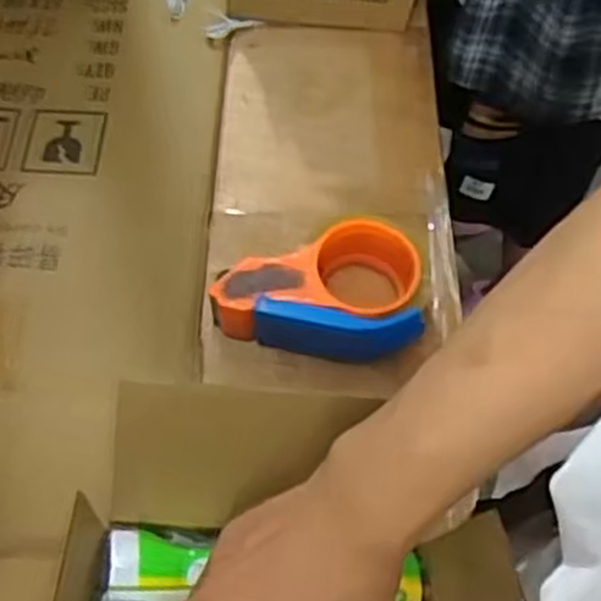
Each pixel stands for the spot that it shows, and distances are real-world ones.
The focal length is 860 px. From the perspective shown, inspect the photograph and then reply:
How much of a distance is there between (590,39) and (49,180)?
0.515m

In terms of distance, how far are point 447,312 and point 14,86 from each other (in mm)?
438

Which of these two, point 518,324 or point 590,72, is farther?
point 590,72

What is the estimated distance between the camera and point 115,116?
756mm

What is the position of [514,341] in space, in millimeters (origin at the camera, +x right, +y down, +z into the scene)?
(87, 16, 366)

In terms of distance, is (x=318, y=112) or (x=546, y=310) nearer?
(x=546, y=310)

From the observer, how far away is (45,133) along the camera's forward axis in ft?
2.426

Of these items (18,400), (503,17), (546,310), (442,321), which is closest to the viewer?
(546,310)

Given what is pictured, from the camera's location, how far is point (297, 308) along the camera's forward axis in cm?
62.0

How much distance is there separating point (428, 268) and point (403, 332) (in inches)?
3.90

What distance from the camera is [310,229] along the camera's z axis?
73.6cm

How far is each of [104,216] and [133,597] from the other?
0.351 metres

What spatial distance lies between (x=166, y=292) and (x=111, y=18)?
0.999 feet

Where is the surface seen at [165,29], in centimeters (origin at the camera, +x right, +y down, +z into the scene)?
(-13.0, -26.2, 80.2)

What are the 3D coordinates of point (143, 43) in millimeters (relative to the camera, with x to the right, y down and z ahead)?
(-152, -249, 803)

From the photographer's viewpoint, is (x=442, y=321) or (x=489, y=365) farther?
(x=442, y=321)

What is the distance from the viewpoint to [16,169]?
2.358 ft

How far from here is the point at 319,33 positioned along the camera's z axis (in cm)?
82.2

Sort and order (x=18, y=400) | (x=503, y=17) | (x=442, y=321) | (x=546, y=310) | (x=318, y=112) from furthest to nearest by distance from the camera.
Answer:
(x=503, y=17)
(x=318, y=112)
(x=442, y=321)
(x=18, y=400)
(x=546, y=310)

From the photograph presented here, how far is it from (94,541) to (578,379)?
0.251 meters

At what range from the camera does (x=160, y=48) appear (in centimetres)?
79.9

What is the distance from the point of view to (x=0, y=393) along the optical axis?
0.624m

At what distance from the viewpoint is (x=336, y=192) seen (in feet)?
2.448
